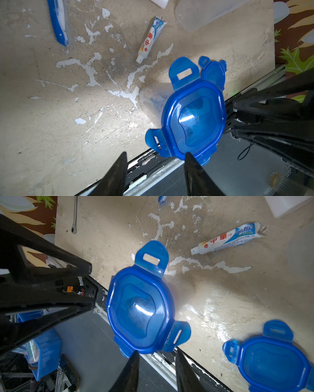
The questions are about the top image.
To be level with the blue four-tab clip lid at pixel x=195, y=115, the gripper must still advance 3.3 cm.
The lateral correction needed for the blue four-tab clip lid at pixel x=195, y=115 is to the right.
